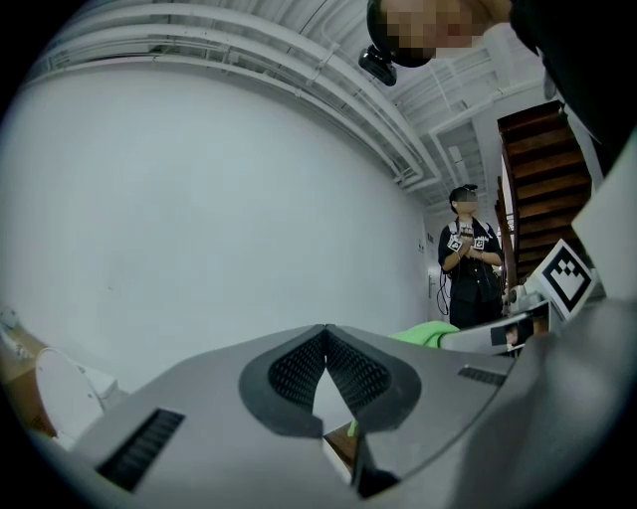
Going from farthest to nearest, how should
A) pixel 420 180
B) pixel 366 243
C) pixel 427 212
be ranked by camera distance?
pixel 427 212 > pixel 420 180 > pixel 366 243

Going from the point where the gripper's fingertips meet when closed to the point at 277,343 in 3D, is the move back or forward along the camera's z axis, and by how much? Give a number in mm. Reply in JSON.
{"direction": "back", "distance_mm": 31}

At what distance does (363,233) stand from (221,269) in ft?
3.238

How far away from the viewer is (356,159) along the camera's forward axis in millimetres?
1291

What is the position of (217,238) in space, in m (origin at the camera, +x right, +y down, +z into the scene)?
(-0.458, -0.069, 0.589)

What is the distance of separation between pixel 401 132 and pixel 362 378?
1.747 meters

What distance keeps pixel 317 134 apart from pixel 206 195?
0.987 m

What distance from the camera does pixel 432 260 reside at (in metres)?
2.125

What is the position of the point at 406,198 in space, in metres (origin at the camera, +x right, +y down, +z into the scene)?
(1.188, -0.768, 1.842)

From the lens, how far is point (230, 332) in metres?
0.556

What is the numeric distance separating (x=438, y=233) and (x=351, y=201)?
260.4 cm

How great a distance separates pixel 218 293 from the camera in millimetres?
560

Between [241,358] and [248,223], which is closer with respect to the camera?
[241,358]

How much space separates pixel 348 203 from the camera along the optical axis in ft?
3.638

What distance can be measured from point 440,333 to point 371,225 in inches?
46.25

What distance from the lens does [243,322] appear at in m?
0.596

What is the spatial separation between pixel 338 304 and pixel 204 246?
793mm

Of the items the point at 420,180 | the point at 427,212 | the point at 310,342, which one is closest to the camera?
the point at 310,342

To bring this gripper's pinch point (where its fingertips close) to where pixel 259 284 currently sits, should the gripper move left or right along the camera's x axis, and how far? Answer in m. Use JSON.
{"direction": "left", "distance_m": 0.295}

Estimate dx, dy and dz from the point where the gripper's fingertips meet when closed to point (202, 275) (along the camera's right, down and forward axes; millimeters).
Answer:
(-505, 41, 424)

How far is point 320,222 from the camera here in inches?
36.44

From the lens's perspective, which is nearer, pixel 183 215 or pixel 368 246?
pixel 183 215

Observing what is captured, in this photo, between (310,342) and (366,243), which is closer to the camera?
(310,342)

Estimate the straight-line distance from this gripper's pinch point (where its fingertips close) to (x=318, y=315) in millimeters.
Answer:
770

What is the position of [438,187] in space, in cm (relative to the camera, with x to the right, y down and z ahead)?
(186.2, -105.1, 189.9)

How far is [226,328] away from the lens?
55.1 cm

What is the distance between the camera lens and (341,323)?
0.900 meters
